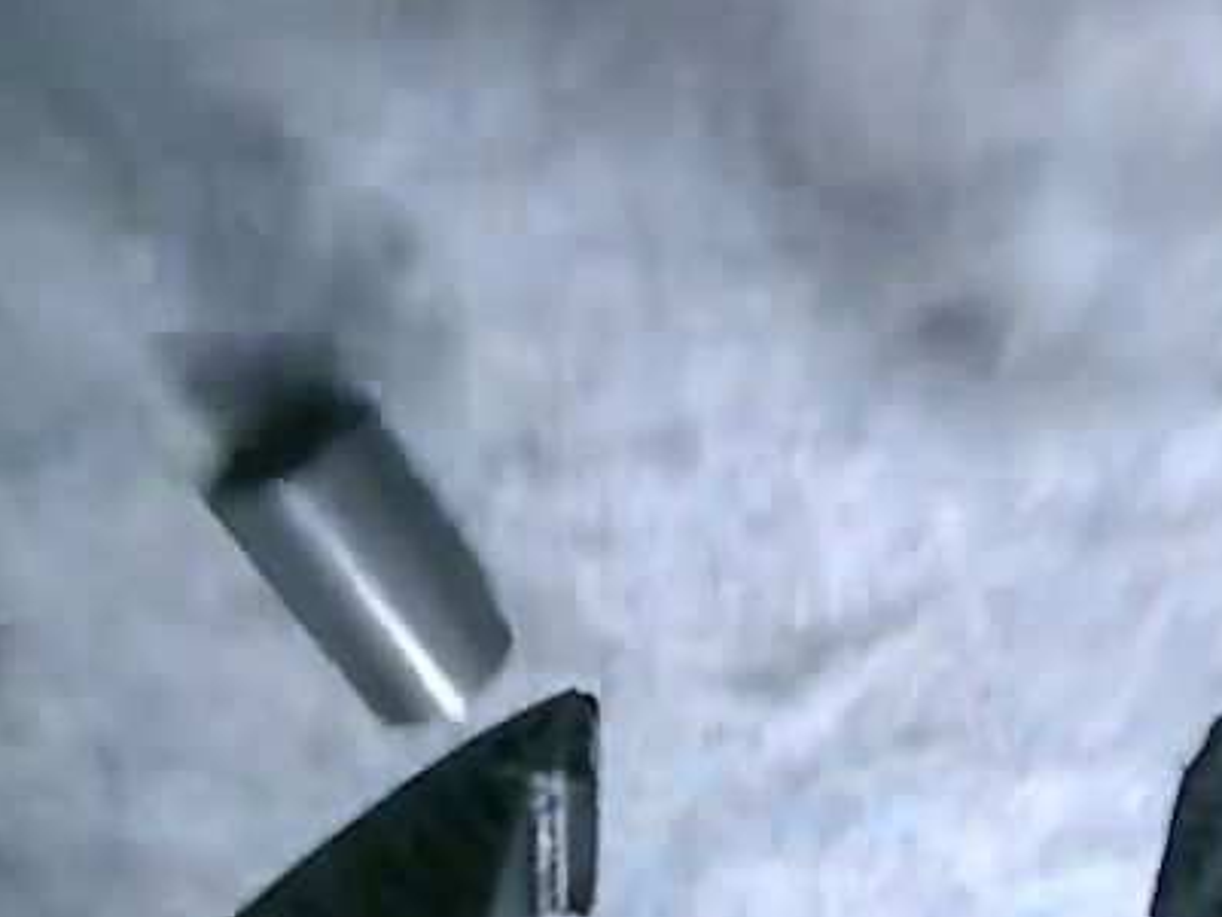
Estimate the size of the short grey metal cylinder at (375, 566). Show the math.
Physical span ≈ 3.8 cm
Endpoints: (265, 422), (474, 695)
Span in pixels = √((474 − 265)² + (695 − 422)²) = 344 px
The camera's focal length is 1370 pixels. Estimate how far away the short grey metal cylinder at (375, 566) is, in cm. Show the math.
Distance = focal length × physical span / span in pixels = 1370 × 3.8 / 344 = 15.1 cm
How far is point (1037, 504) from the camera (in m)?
0.14
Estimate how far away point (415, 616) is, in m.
0.15
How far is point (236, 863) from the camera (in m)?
0.19
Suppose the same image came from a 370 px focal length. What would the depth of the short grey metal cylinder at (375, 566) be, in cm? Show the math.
Distance = focal length × physical span / span in pixels = 370 × 3.8 / 344 = 4.1 cm
